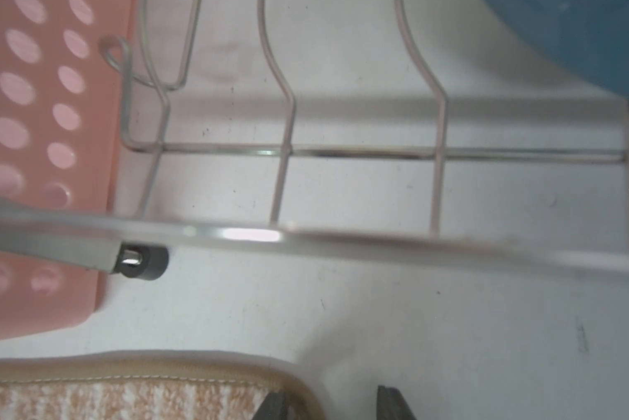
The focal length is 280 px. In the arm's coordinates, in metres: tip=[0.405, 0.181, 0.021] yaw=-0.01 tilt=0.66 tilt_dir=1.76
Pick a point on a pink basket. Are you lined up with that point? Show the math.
Pink basket: at (13, 123)
Spot straight below the gripper: (305, 386)
Gap right in the picture ≈ -0.082 m
Gap up in the picture ≈ 0.077 m
Picture right, in the arm's axes = (cos(yaw), sin(yaw)) = (cos(-0.01), sin(-0.01)) = (1.000, -0.010)
Picture up, in the arm's axes = (-sin(yaw), cos(yaw)) = (0.010, 1.000)
Move = gap right * picture right + gap up * picture up = -0.082 * (1.000, -0.010) + 0.077 * (0.010, 1.000) = (-0.081, 0.078) m
New position = tip + move = (0.405, 0.181) + (-0.081, 0.078) = (0.324, 0.259) m
Distance to move = sqrt((-0.081)^2 + 0.078^2) = 0.112 m
Lined up (within 0.02 m)? 0.112 >= 0.02, so no
